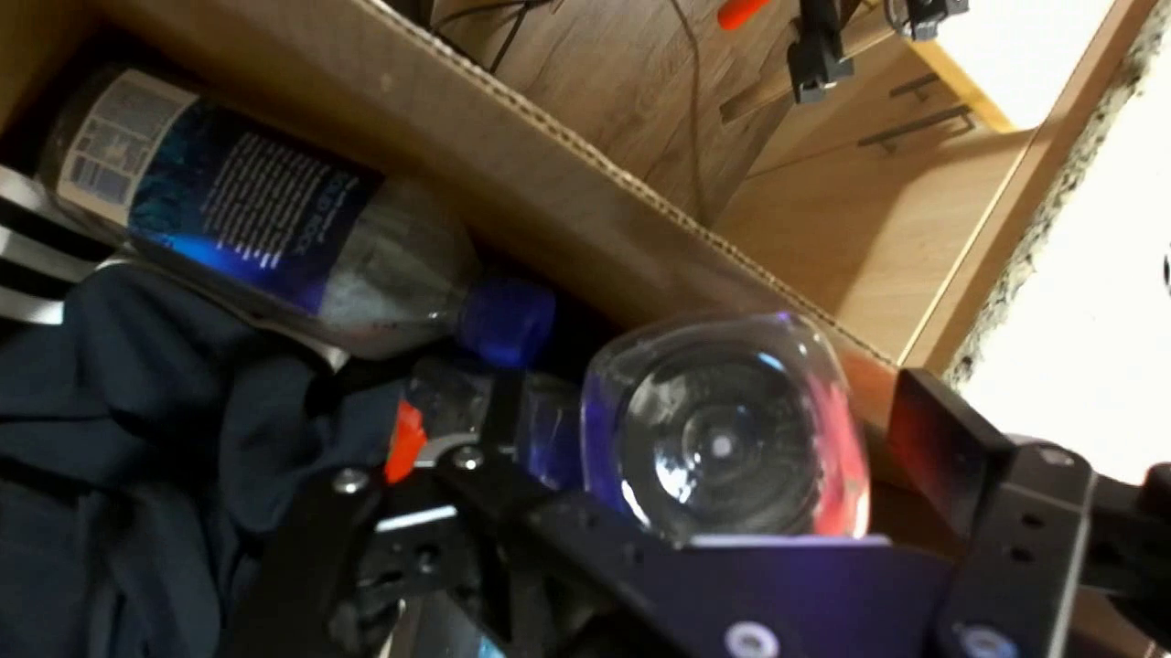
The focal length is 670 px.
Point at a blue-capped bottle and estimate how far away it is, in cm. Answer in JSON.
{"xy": [323, 243], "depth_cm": 20.5}
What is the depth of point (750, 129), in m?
1.405
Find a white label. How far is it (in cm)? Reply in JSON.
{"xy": [135, 111], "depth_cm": 22.0}
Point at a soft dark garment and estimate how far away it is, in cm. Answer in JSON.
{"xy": [177, 412], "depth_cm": 23.0}
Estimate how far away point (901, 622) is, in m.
0.082
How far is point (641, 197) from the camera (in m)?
0.146
